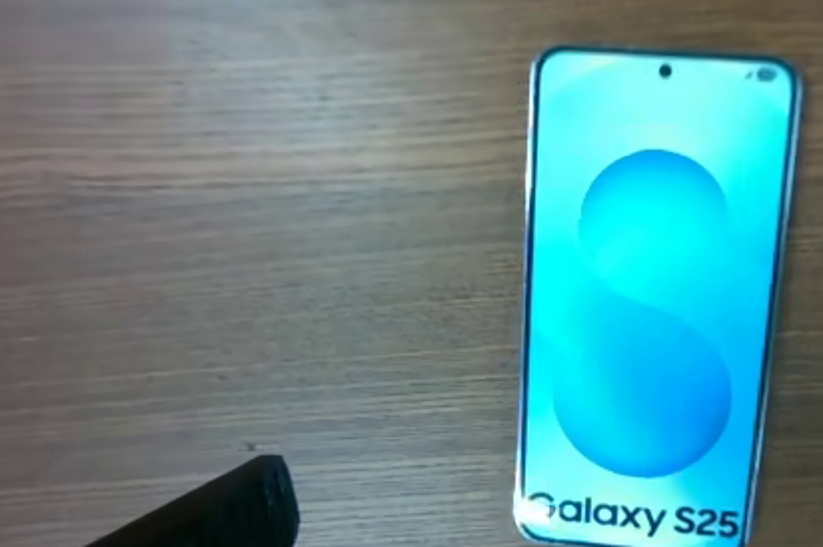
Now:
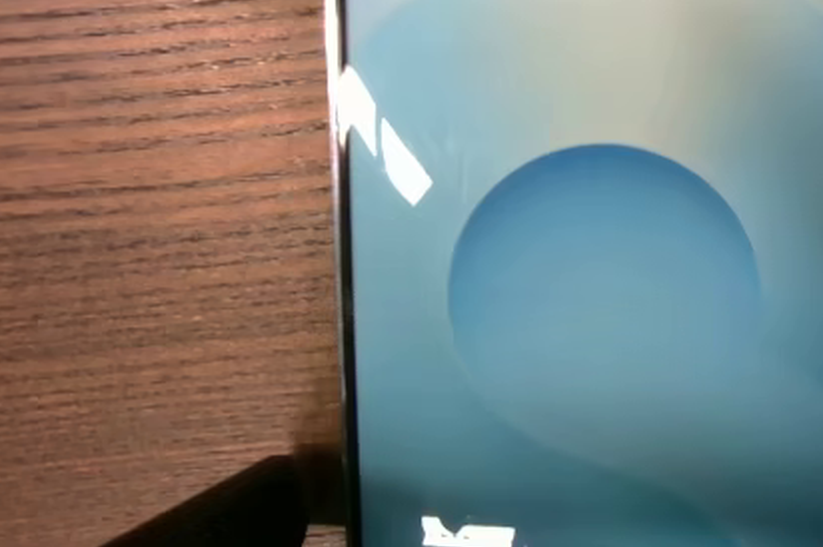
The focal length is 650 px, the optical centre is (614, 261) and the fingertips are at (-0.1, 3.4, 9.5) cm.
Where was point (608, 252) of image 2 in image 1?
[656, 200]
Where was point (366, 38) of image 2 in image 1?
[549, 99]
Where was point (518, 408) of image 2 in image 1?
[609, 276]
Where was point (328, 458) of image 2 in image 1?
[511, 302]
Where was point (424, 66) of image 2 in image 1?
[575, 112]
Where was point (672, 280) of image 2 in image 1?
[686, 213]
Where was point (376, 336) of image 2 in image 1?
[544, 241]
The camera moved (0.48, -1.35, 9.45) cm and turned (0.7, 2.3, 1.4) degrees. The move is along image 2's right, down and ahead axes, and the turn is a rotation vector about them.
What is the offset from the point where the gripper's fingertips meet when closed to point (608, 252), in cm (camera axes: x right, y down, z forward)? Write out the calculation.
In image 1: (656, 200)
Lens distortion: small
With the camera's turn undone = (656, 200) rotated by (-0.7, -2.3, -1.4) degrees = (628, 207)
Shift in y = 207 - 252 = -45 px
Pixels from centre = 207 - 261 = -54 px
Depth = (focal length × move down - pixels from centre × move ahead) / shift = (650 × (-1.35) - (-54) × 9.45) / (-45) = (-877.5 - (-510.3)) / (-45) = -367.2 / (-45) = 8.2 cm
Right of the camera = (x - centre x) × depth / focal length = (608 - 614) × 8.2 / 650 = -0.1 cm
Down from the camera = (y - centre y) × depth / focal length = (252 - 261) × 8.2 / 650 = -0.1 cm
From the fingertips = (right, down, depth) - fingertips = (-0.1, -0.1, 8.2) - (-0.1, 3.4, 9.5) = (0.0, -3.5, -1.3) cm
Is that point where the fingertips would close? no
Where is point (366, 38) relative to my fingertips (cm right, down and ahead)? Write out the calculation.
In image 1: (549, 99)
Lens distortion: small
With the camera's turn undone = (549, 99) rotated by (-0.7, -2.3, -1.4) degrees = (519, 109)
Shift in x = 519 - 366 = 153 px
Pixels from centre = 519 - 614 = -95 px
Depth = (focal length × move right - pixels from centre × move ahead) / shift = (650 × 0.48 - (-95) × 9.45) / 153 = (312 - (-897.75)) / 153 = 1209.75 / 153 = 7.9 cm
Right of the camera = (x - centre x) × depth / focal length = (366 - 614) × 7.9 / 650 = -3.0 cm
Down from the camera = (y - centre y) × depth / focal length = (38 - 261) × 7.9 / 650 = -2.7 cm
From the fingertips = (right, down, depth) - fingertips = (-3.0, -2.7, 7.9) - (-0.1, 3.4, 9.5) = (-2.9, -6.1, -1.6) cm
Is that point where the fingertips would close? no
